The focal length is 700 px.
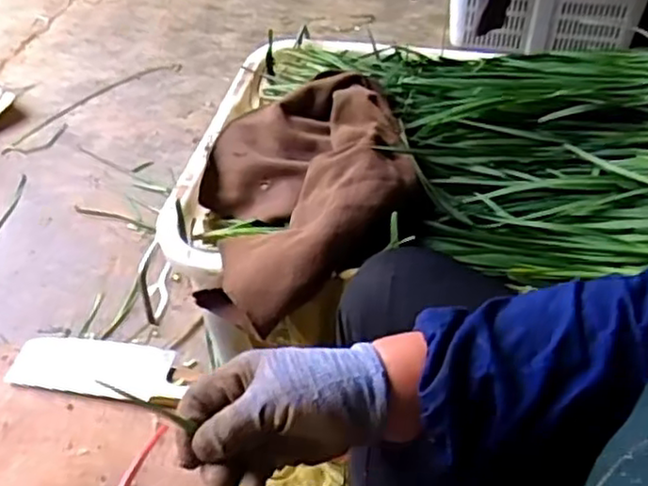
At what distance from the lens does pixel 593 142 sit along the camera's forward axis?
84.2cm

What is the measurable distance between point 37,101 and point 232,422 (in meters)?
1.387

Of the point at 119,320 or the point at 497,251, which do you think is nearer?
the point at 497,251

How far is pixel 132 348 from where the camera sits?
781mm

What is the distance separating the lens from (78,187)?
137.6cm

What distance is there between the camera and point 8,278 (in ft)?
3.958

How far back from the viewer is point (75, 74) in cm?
167.1

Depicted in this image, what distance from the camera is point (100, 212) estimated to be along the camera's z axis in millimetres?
1321

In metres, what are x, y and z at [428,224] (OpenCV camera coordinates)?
(0.115, -0.020, 0.778)

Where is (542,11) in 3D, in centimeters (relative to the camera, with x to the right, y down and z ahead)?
(48.4, -51.3, 157.4)

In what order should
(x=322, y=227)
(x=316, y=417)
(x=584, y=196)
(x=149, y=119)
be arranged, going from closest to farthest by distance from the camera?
(x=316, y=417) < (x=322, y=227) < (x=584, y=196) < (x=149, y=119)

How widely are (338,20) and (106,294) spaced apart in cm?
103.3

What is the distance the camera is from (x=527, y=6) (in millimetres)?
1565

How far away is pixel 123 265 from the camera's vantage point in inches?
47.94

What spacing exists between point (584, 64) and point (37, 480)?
0.819m

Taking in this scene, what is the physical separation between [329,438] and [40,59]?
1.550 meters

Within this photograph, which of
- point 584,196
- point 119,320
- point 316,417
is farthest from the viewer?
point 119,320

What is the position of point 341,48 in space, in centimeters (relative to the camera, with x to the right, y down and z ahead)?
(2.5, -28.3, 101.7)

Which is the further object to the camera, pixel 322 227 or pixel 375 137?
pixel 375 137

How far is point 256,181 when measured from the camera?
83.5 cm

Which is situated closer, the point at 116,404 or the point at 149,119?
the point at 116,404

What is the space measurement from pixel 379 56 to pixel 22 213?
762 millimetres

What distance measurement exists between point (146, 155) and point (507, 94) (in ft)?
2.695
